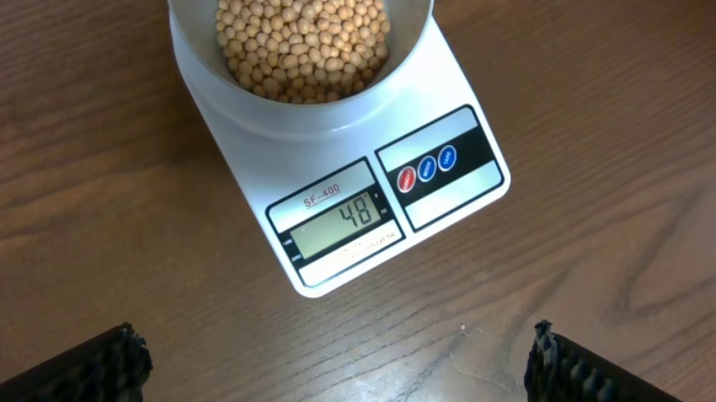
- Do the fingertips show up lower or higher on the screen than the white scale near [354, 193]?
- In the camera image, the fingertips appear lower than the white scale near [354, 193].
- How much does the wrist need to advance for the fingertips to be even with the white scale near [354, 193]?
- Roughly 0.148 m ahead of the tips.
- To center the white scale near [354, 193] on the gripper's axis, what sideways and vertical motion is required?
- It's 0.009 m right and 0.021 m down.
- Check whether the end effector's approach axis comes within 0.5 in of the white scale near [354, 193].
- No.
